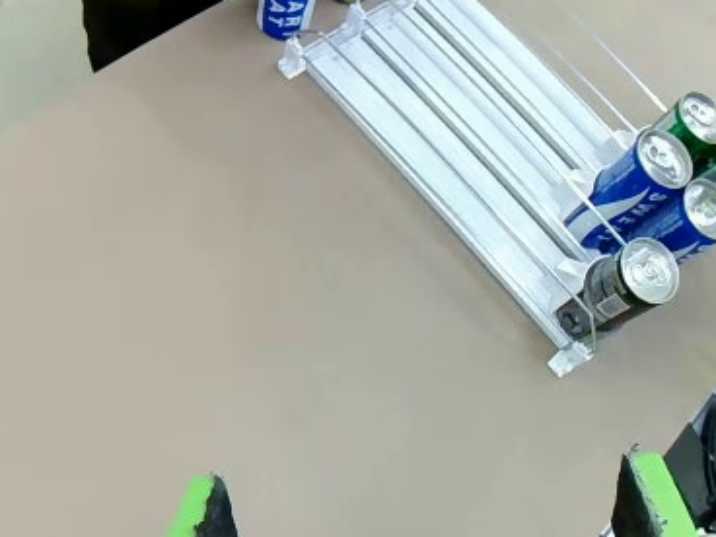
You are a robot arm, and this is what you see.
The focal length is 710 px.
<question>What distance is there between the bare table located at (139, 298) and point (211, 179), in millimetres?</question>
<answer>119 millimetres.</answer>
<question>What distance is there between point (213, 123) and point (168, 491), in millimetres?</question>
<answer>312 millimetres.</answer>
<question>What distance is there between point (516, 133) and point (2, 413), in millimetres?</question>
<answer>518 millimetres.</answer>
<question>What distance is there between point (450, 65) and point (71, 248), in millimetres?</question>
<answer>394 millimetres.</answer>
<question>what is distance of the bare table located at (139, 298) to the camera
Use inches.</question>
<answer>21.2 inches.</answer>
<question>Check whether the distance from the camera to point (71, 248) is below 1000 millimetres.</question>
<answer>Yes.</answer>
